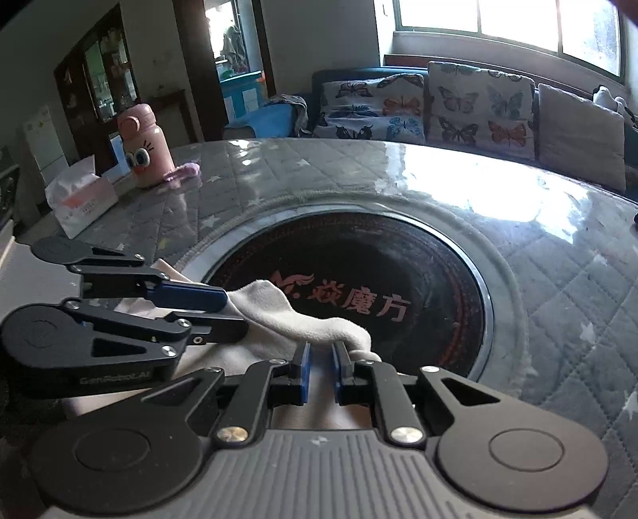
Subtracting the depth of the pink bottle at (146, 148) from that of the point at (321, 33) gives 103.5 cm.
Judging by eye, the tissue box at (80, 200) is 37.1 cm from the camera.
Measured in 3D, the distance from the tissue box at (80, 200) to the pink bottle at (146, 148) is 14.8 cm.
From the lens, the point at (265, 171) is about 41.7 cm away.
